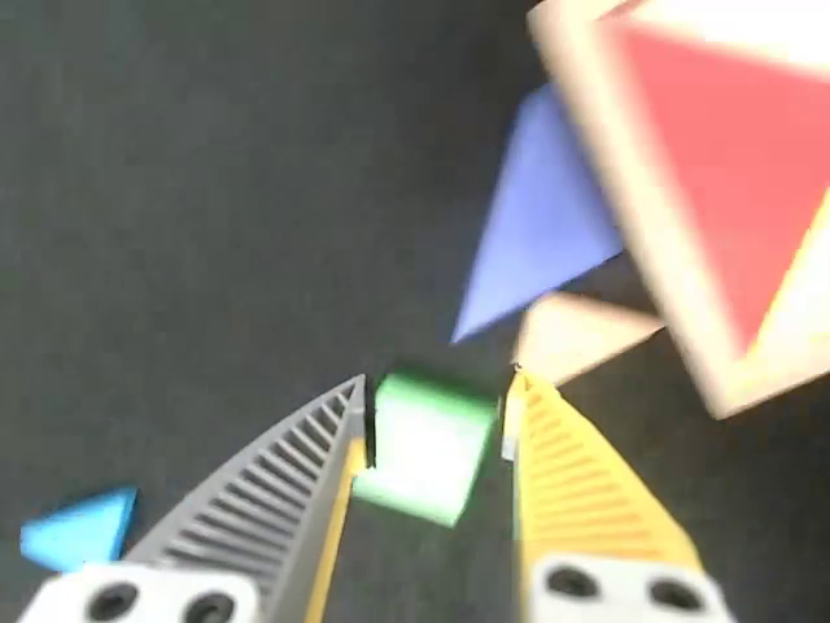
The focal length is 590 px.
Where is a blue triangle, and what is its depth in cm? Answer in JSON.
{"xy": [549, 232], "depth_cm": 15.8}
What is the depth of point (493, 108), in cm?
15.7
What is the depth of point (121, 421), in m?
0.199
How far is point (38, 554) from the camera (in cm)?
21.7
